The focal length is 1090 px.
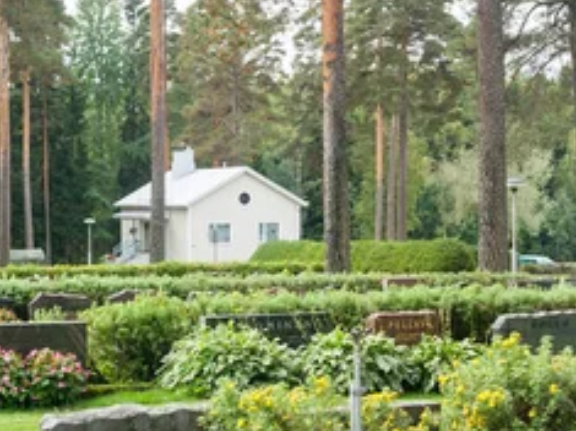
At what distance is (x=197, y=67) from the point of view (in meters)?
64.6

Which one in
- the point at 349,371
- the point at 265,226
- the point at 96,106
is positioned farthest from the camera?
the point at 96,106

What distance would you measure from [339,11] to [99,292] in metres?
7.18

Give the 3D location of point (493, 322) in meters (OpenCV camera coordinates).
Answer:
(2.94, 1.55, 16.22)

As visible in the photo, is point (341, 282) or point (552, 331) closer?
point (552, 331)

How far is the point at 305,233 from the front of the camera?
7014 centimetres

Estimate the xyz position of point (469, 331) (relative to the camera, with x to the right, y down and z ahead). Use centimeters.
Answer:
(267, 174, 1666)

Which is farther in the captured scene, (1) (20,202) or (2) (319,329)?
(1) (20,202)

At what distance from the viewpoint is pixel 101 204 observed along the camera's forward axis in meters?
66.7

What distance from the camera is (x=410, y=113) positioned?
45374mm

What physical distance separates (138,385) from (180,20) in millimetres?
61120

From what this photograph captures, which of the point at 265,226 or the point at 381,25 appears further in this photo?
the point at 265,226

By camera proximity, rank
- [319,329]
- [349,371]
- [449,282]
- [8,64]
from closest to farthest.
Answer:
1. [349,371]
2. [319,329]
3. [449,282]
4. [8,64]

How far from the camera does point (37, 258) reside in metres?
49.6

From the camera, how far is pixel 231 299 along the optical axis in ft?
49.8

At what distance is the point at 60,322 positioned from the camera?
13731mm

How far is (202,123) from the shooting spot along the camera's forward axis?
66329 mm

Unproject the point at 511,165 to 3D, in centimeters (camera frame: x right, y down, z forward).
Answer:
(812, -180, 4191)

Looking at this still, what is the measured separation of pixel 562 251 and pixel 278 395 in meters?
68.8

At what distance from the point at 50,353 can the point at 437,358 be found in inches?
185

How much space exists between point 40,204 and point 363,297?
50248mm

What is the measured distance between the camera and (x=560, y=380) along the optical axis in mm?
7747

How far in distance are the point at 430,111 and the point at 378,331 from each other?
98.4 feet
